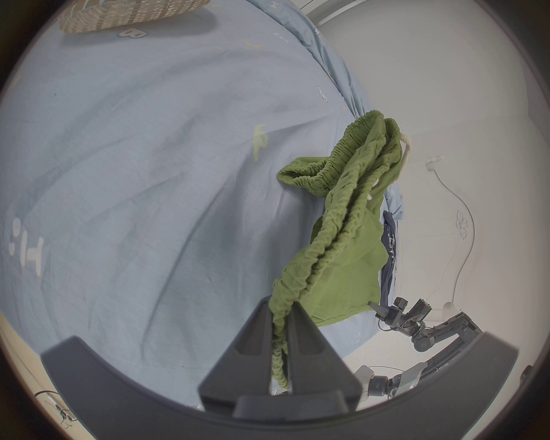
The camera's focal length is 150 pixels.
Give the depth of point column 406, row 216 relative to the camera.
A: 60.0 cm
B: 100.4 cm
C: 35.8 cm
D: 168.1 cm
B
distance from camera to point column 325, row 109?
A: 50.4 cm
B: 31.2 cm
B
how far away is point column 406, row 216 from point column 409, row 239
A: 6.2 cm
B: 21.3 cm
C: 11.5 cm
B
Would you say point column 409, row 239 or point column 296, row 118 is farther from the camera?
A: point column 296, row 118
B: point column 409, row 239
B
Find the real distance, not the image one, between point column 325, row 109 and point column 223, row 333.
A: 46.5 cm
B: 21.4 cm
A
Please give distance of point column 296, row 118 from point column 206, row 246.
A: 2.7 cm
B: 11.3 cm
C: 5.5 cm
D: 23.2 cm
D
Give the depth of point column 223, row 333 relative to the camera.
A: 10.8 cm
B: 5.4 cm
A
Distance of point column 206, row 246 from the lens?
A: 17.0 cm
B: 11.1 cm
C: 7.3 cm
B
